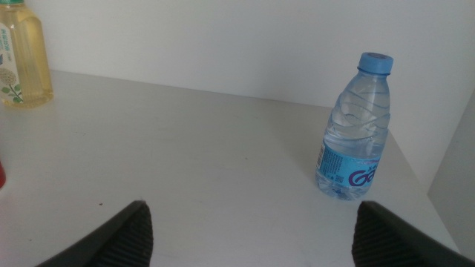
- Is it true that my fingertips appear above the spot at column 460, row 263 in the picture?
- yes
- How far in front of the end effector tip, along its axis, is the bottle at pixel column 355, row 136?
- about 22.8 centimetres
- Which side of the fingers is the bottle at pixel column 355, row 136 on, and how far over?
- right 11.6 centimetres
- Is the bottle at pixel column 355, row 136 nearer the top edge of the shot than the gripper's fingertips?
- yes
